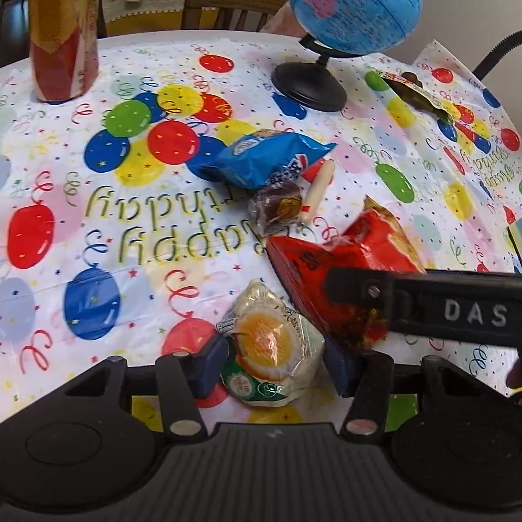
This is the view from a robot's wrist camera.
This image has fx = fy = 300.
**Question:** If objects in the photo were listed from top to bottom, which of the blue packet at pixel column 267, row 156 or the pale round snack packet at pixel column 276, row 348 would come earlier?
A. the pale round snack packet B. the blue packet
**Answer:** B

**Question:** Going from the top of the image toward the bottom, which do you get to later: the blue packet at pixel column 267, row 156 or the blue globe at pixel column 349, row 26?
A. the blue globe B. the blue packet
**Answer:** B

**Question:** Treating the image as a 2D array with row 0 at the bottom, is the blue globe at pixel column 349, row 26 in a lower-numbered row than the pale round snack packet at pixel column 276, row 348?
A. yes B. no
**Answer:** B

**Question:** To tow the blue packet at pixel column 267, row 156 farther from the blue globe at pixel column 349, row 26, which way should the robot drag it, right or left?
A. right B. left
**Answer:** B

